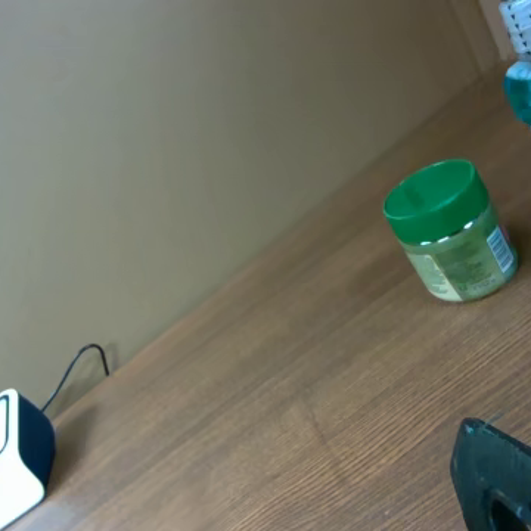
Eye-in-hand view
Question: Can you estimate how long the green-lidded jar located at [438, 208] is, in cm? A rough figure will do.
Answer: It's about 10 centimeters long.

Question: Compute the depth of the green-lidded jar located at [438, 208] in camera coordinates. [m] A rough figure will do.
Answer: 0.31 meters, roughly.

